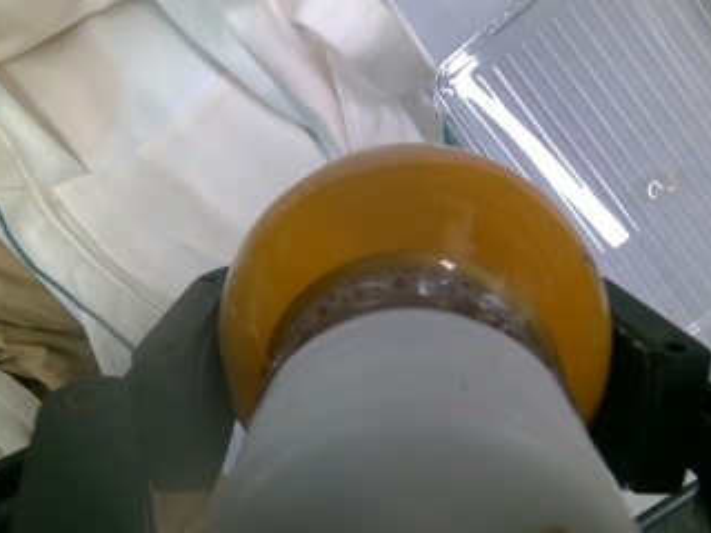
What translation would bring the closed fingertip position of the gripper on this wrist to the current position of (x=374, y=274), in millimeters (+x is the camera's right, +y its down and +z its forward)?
(-5, -7, -41)

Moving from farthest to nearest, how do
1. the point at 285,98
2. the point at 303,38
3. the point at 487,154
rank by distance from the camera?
the point at 487,154, the point at 285,98, the point at 303,38

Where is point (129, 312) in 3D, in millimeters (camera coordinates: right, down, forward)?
(-120, 24, 255)

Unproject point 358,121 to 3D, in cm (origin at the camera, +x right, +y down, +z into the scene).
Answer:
(0.1, -6.4, 21.3)

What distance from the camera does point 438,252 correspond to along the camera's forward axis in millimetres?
73

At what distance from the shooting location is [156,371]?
0.074 metres

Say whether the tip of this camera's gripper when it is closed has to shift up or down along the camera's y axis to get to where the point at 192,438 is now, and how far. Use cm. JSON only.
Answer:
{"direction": "down", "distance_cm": 1.8}

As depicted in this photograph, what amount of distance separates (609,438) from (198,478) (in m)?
0.069

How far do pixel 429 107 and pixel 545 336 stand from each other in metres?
0.207

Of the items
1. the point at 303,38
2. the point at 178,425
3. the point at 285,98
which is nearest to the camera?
the point at 178,425

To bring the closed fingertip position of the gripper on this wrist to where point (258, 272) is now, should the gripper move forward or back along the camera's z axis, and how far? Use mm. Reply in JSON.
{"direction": "back", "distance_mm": 35}

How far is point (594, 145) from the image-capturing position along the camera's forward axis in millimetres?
286

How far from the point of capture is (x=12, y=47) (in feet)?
0.943

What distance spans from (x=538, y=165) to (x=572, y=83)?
49 millimetres

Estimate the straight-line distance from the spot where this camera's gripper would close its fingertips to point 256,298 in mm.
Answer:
42

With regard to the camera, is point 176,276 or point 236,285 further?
point 176,276

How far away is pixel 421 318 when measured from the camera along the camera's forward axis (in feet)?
0.212

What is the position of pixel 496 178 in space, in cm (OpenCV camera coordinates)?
(2.2, -1.4, 7.7)

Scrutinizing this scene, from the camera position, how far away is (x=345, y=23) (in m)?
0.171

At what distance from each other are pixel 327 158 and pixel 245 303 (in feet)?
0.756

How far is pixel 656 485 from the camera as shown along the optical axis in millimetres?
78

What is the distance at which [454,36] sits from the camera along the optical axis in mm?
280

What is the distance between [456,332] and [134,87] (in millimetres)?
308

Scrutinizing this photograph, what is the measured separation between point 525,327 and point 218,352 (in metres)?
0.051

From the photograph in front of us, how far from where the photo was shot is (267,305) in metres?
0.077

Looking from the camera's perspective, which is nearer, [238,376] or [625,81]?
[238,376]

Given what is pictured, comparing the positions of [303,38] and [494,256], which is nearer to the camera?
[494,256]
